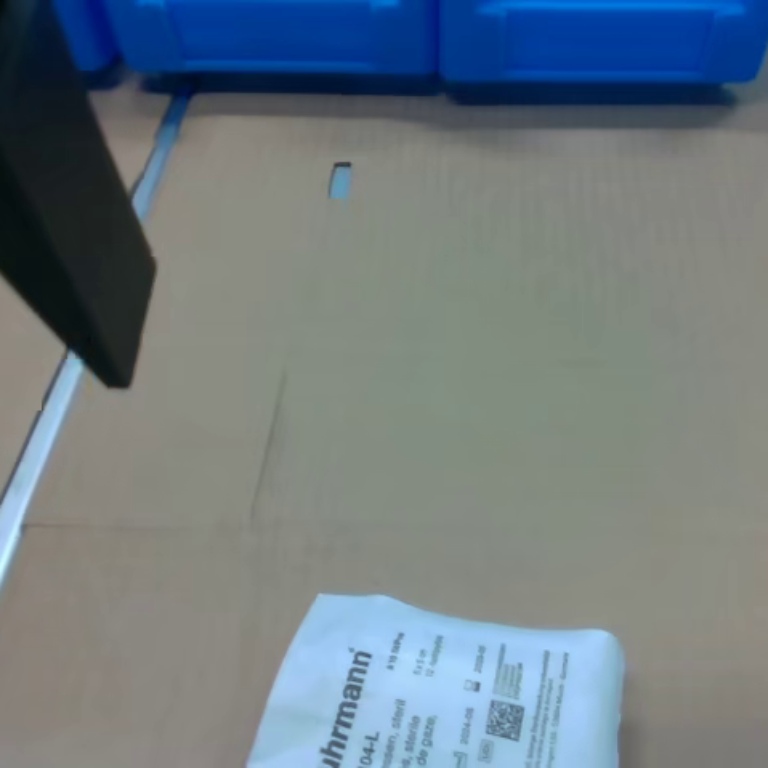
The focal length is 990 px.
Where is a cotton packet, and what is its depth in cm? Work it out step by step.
Position in the image: (444, 691)
Opposite edges: (274, 682), (622, 682)
Apparent size = 622 - 274 = 348 px
Physical size: about 8.7 cm
Depth = focal length * physical size / apparent size = 990 * 8.7 / 348 = 24.8 cm
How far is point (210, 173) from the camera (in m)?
0.445
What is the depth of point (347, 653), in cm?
25.0
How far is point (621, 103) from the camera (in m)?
0.484
